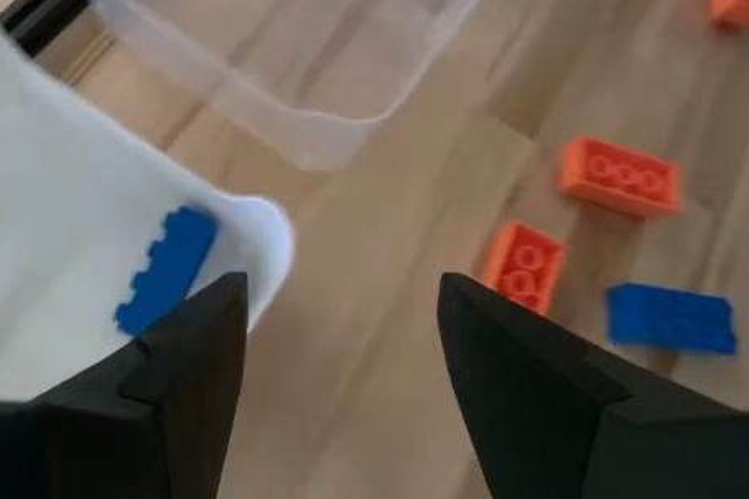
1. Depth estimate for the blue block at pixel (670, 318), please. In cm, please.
28.9 centimeters
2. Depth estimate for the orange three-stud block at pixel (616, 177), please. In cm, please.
31.3 centimeters
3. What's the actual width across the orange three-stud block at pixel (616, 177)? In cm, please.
3.6 centimeters
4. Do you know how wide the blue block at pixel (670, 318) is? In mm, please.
33 millimeters
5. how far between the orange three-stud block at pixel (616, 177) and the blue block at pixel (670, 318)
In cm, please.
8.4 centimeters
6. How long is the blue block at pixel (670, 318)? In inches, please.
2.5 inches
